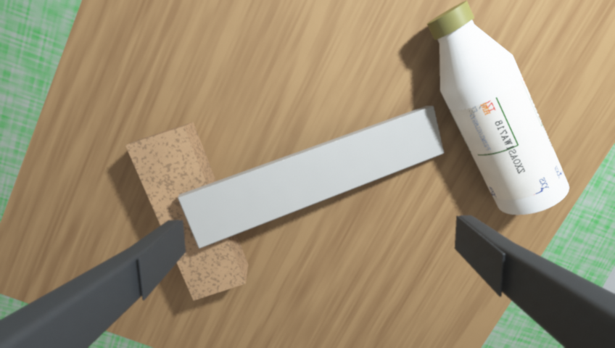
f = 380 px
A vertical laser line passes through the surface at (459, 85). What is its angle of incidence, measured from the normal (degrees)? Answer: Roughly 56 degrees
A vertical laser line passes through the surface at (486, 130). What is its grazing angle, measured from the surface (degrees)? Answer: Roughly 45 degrees
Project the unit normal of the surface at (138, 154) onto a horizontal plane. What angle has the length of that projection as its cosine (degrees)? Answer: Roughly 90 degrees
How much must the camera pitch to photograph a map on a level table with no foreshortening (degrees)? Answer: Roughly 14 degrees
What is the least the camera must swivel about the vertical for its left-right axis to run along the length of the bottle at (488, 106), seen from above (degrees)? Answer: Roughly 59 degrees
